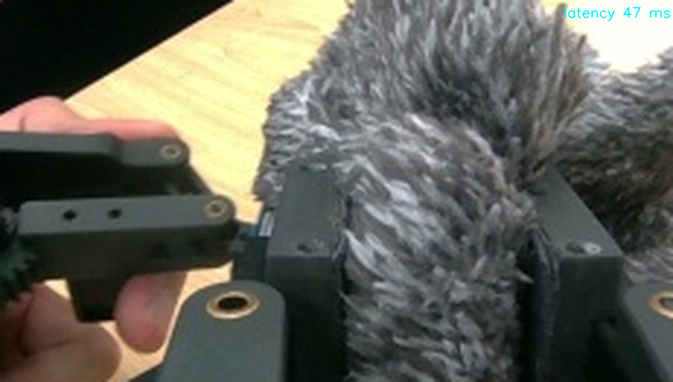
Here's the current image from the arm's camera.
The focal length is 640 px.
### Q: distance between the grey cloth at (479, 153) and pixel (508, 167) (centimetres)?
0.6

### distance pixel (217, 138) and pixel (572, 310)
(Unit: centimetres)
33.5

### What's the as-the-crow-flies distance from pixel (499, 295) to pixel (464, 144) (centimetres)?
2.0

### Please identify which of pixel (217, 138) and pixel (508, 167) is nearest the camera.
pixel (508, 167)

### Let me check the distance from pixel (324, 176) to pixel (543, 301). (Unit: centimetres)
3.5

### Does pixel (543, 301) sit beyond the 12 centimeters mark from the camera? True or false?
False.

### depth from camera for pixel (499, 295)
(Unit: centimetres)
7.7

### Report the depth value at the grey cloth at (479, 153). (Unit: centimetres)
8.2

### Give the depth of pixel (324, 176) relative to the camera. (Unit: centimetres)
9.2

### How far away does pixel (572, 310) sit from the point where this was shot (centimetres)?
7.4

